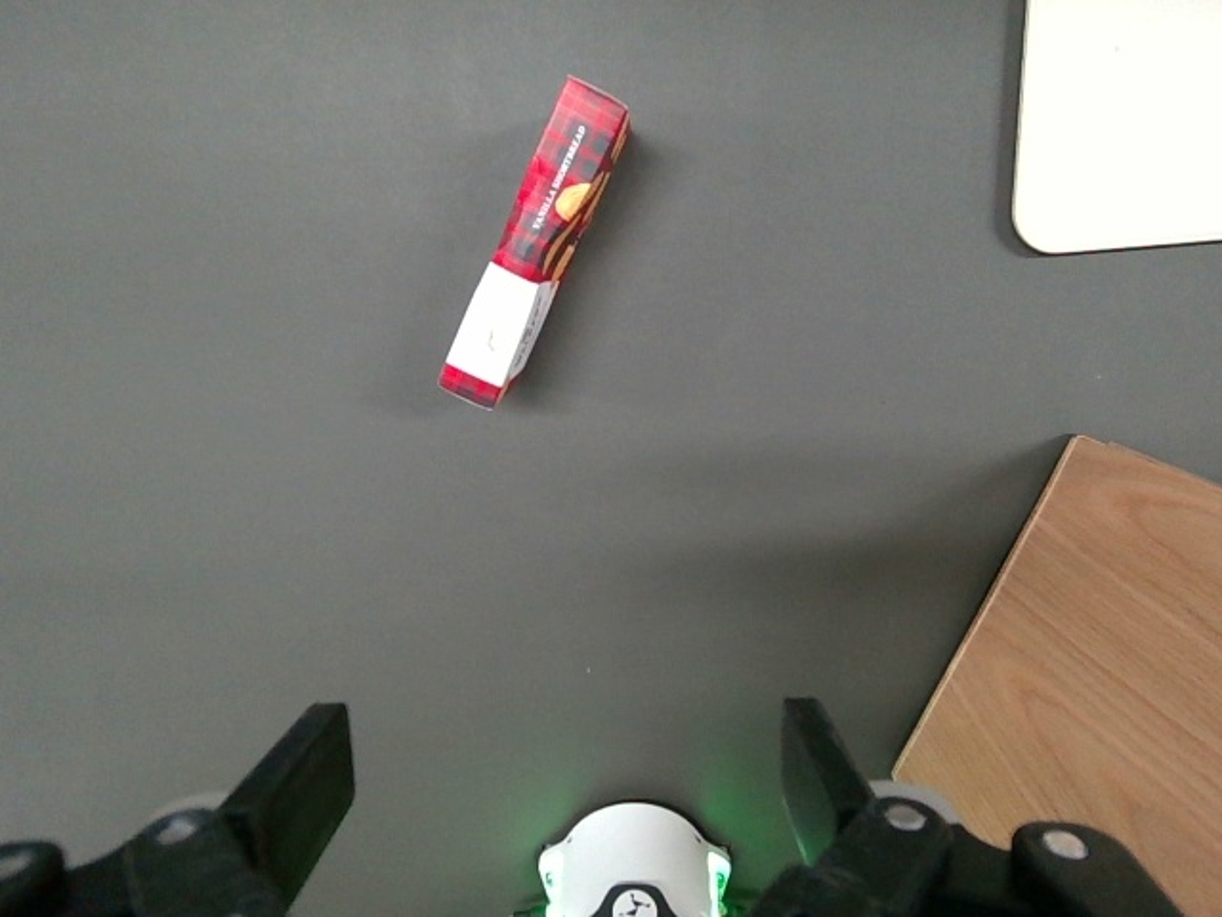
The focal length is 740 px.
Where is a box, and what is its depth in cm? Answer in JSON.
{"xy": [569, 167], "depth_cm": 46.0}
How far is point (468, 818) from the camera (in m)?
0.735
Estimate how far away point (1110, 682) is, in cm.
49.0
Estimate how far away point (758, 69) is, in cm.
52.6
